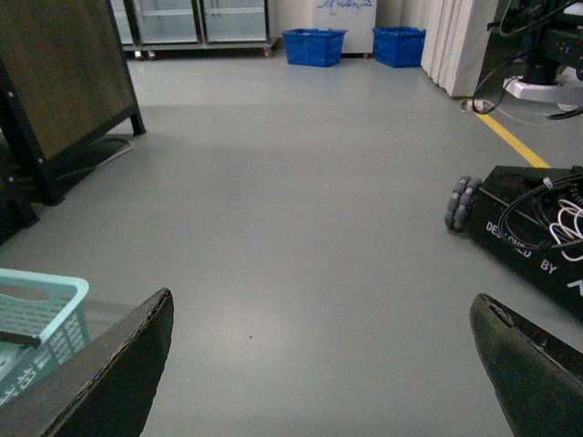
| the spot at (57, 397) z-depth (m) | 0.062 |
| farther one between the spot at (466, 209) and the spot at (90, 366) | spot at (466, 209) |
| estimated depth of the spot at (127, 329) (m) | 0.079 |
| far object the spot at (250, 339) vs the spot at (499, 381) | spot at (250, 339) |
| depth of the spot at (508, 309) (m) | 0.087 |
| measured distance the spot at (250, 339) to the spot at (90, 366) (m) | 0.702 |
